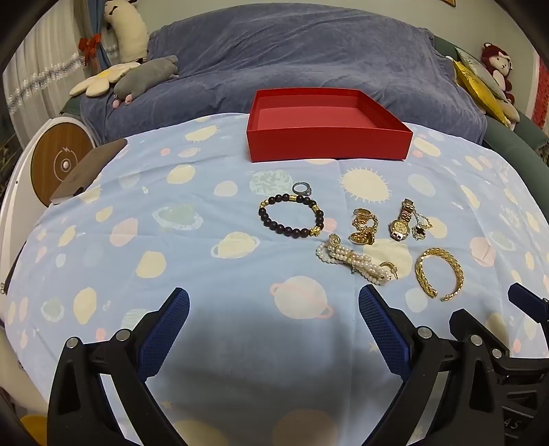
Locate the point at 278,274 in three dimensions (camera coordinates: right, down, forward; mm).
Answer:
(2, 37, 175)

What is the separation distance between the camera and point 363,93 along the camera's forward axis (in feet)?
1.205

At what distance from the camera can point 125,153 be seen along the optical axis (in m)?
0.357

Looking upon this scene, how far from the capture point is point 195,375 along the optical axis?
0.398 ft

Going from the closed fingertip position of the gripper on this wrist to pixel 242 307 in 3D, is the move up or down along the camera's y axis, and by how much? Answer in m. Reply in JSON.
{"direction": "down", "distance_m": 0.025}

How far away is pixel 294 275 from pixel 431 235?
0.162 metres

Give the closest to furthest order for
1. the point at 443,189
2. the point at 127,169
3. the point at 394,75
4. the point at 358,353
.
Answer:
the point at 358,353 < the point at 443,189 < the point at 127,169 < the point at 394,75

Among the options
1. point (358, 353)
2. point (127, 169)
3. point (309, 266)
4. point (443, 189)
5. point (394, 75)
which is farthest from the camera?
point (394, 75)

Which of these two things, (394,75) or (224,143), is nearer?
(224,143)

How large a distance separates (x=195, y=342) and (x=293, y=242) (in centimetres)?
12.3

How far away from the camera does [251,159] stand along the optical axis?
0.279m

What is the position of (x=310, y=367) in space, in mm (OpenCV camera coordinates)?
(24, 96, 125)

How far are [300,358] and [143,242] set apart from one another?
0.640 ft

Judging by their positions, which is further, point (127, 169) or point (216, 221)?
point (127, 169)

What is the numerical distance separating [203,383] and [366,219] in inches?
8.36

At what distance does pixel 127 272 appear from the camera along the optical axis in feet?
0.585

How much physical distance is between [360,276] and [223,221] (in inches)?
5.66

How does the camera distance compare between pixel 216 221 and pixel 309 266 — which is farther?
pixel 216 221

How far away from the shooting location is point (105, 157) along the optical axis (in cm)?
35.1

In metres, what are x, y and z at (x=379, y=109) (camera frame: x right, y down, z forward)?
(0.203, -0.238, 0.332)

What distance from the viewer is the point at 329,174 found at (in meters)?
0.259

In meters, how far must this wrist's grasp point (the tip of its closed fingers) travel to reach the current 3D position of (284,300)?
0.036

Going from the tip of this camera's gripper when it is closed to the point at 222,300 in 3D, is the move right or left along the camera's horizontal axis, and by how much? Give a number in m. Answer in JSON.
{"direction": "left", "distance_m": 0.043}

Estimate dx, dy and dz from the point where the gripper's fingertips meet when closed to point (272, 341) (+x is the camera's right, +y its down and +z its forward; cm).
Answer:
(-0.2, 4.6, 0.9)

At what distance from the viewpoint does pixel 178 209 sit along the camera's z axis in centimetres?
23.2

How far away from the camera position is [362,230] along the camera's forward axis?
0.199 m

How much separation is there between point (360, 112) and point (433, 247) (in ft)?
1.166
